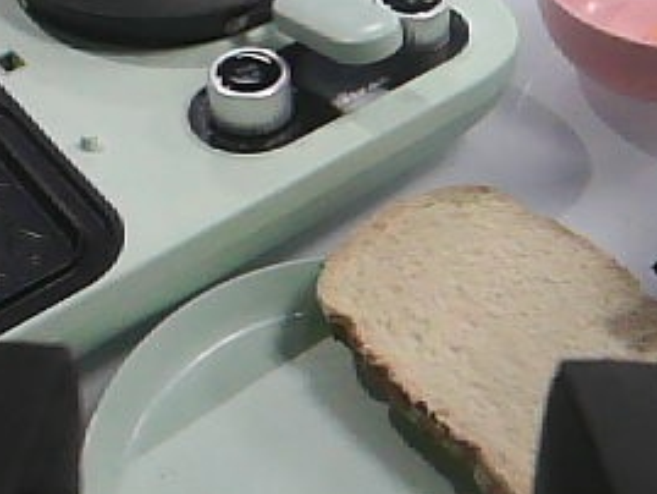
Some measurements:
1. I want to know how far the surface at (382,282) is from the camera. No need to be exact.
approx. 0.44 m
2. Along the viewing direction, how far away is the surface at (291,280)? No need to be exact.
approx. 0.47 m
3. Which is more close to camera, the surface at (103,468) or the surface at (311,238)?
the surface at (103,468)
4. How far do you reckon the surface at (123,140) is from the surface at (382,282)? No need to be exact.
approx. 0.12 m
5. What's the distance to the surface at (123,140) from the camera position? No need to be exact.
approx. 0.47 m
